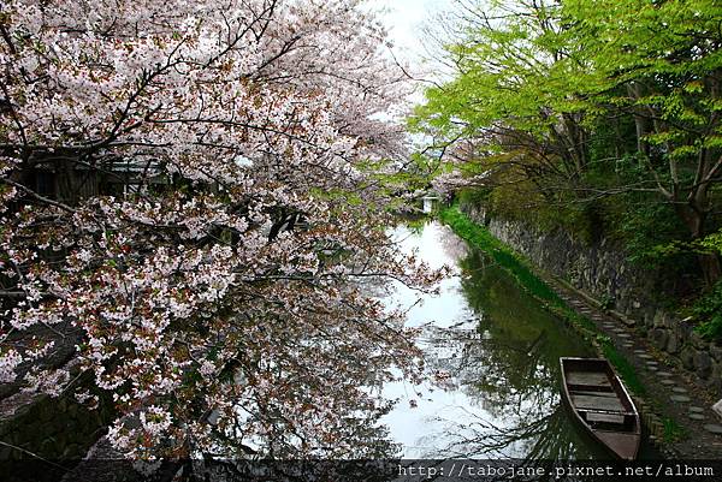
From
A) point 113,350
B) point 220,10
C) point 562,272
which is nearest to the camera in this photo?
point 113,350

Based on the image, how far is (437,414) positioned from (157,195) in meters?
5.19

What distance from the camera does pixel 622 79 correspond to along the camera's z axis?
22.8 ft

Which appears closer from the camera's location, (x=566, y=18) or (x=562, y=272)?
(x=566, y=18)

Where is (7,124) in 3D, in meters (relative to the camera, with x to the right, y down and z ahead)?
(-2.67, -0.88, 3.73)

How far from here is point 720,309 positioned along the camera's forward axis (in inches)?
279

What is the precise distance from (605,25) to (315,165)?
388cm

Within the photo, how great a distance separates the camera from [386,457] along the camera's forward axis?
6.22 meters

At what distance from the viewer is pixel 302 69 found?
8086mm

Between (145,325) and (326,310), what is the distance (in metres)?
3.24

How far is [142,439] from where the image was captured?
3.12 m

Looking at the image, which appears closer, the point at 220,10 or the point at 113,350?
the point at 113,350

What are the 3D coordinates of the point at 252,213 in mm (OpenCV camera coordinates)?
(-1242, -316, 5633)

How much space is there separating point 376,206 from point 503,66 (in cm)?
382

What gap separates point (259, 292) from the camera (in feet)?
17.9

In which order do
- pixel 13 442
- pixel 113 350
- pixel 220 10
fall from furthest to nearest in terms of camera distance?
pixel 220 10
pixel 13 442
pixel 113 350

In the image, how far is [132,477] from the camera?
545cm

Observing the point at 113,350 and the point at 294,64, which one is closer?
the point at 113,350

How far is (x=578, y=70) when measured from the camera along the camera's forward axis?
26.0ft

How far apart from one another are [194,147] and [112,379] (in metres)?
1.98

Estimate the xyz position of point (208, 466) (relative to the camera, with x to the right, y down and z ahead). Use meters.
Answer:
(-1.74, 2.58, 5.63)

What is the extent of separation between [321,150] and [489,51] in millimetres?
5277

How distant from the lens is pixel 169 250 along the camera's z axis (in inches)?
176
